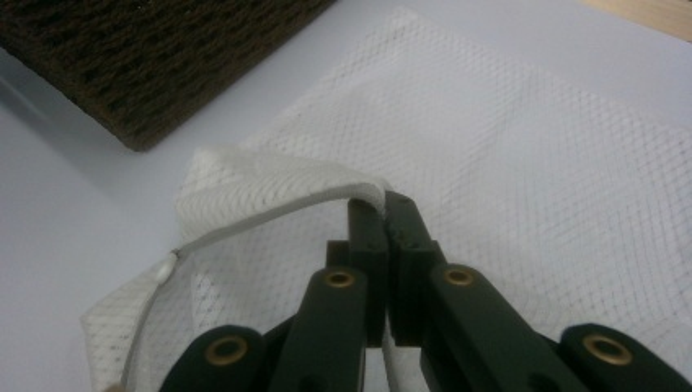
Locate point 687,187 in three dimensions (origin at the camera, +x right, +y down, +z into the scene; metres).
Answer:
(0.223, -0.006, 0.229)

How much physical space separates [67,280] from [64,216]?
4.7cm

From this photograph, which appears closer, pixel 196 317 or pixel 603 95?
pixel 196 317

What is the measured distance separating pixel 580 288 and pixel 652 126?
14.0 centimetres

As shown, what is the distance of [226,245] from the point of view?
0.217 meters

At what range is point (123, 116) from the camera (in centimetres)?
23.4

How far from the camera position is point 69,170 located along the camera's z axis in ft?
0.837

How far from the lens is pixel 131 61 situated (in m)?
0.220

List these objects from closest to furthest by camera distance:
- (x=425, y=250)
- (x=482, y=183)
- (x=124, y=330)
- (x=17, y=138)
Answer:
(x=425, y=250) → (x=124, y=330) → (x=482, y=183) → (x=17, y=138)

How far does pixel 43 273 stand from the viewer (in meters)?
0.221

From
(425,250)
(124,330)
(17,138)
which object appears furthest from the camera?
(17,138)

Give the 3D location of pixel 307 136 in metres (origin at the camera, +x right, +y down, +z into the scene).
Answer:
(-0.027, -0.043, 0.260)

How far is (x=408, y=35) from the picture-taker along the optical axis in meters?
0.303

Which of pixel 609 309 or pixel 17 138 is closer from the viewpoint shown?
pixel 609 309

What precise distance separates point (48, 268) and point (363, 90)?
9.66 inches

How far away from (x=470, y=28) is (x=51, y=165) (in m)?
0.348

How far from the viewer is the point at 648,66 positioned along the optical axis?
275mm

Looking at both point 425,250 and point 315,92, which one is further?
point 315,92

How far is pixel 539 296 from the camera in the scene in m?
0.203

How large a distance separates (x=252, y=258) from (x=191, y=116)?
13.1 cm

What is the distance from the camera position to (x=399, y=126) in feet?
0.855

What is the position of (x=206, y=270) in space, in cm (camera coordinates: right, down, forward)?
(-8.2, 4.4, 21.0)

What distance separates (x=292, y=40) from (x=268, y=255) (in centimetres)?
19.5
